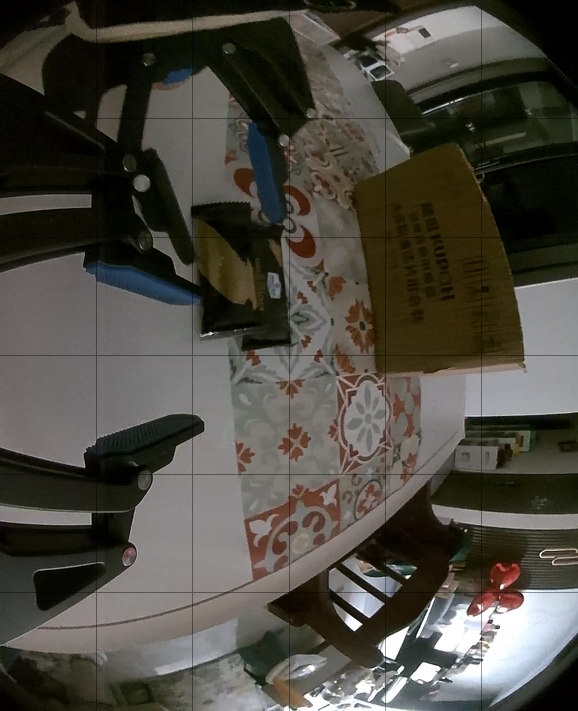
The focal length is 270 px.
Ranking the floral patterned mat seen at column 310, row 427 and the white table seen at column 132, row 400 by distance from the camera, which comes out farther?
floral patterned mat
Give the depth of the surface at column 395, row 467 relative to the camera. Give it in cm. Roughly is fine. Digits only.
29
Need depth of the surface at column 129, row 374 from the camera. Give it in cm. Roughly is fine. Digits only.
13
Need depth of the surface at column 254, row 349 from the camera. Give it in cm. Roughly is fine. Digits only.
17
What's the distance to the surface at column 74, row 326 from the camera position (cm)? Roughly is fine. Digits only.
11
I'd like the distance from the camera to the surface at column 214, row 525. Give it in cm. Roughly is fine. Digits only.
15
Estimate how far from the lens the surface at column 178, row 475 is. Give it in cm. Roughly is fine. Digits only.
14
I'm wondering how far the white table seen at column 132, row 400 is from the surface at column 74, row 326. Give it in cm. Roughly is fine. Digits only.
5
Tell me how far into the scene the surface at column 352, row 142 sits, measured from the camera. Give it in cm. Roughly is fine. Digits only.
32
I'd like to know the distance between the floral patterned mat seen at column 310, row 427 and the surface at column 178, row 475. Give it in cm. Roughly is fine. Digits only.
11
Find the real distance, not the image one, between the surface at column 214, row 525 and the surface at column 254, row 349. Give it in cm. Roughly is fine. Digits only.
12
